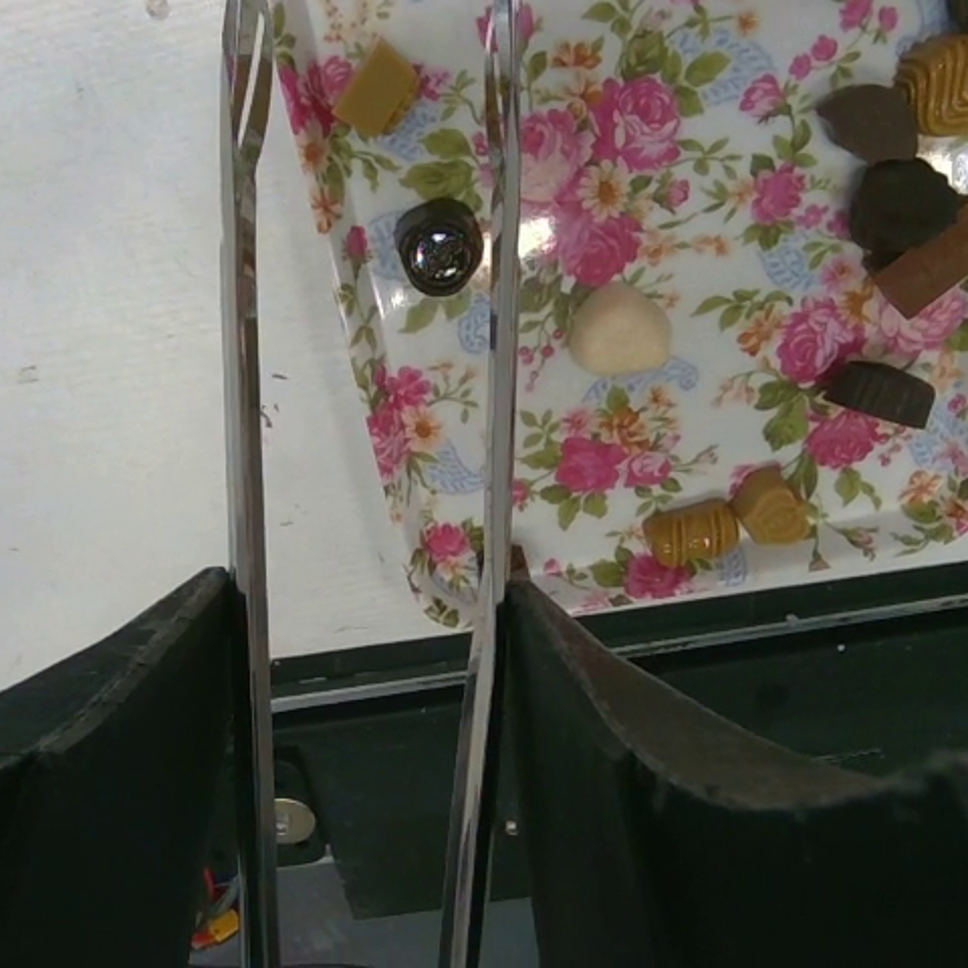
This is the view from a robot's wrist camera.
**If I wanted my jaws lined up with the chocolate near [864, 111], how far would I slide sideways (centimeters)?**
13.8 right

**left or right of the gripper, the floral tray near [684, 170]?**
right

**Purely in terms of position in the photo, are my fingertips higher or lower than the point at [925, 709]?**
higher

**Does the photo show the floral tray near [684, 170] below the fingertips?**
no

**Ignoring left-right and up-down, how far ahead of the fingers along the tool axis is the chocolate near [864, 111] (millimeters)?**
164

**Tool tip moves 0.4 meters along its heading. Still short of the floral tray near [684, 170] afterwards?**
no

